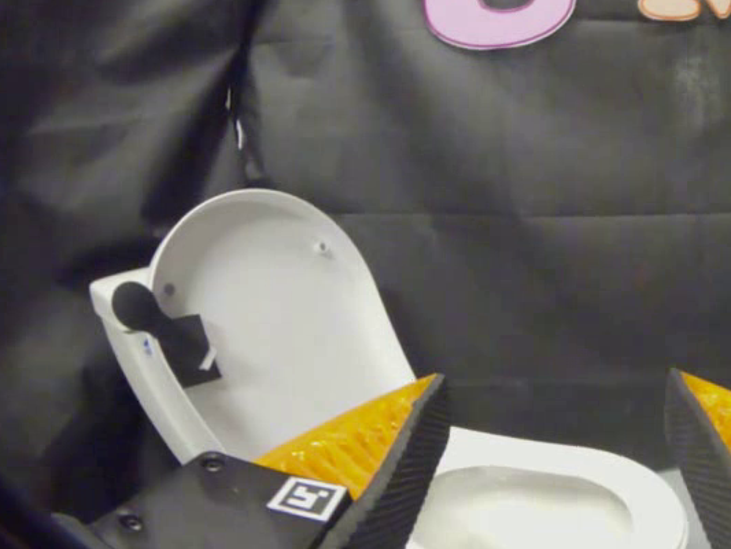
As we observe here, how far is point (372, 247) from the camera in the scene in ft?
2.672

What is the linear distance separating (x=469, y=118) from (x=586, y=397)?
0.616m

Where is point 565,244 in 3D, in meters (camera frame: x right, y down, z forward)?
(0.317, -0.051, 0.663)

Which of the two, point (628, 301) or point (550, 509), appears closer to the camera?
point (550, 509)

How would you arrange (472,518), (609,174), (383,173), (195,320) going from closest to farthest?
(195,320) < (472,518) < (609,174) < (383,173)

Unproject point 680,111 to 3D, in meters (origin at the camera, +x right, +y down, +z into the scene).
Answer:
(0.467, -0.288, 0.518)

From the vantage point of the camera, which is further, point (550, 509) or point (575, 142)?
point (575, 142)

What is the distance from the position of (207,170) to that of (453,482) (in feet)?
2.148

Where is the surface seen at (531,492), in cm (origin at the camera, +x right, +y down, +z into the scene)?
(16.2, 30.7, 46.2)

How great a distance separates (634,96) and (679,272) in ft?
1.133

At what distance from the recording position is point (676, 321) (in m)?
0.628

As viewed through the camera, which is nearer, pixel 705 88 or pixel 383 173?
pixel 705 88

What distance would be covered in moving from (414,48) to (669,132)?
0.460 metres

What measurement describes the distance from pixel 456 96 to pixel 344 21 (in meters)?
0.287

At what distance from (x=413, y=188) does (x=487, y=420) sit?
53.7 cm

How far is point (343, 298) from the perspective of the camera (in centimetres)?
60.4

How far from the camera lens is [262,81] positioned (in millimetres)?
781

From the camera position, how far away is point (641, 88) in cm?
53.3

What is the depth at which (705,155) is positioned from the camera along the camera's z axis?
1.716 ft

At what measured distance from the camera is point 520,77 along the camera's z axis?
24.06 inches

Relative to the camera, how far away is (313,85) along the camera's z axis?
2.503ft

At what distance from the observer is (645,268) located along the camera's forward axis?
0.620m

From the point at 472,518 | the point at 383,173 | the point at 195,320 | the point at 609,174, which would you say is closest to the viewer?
the point at 195,320
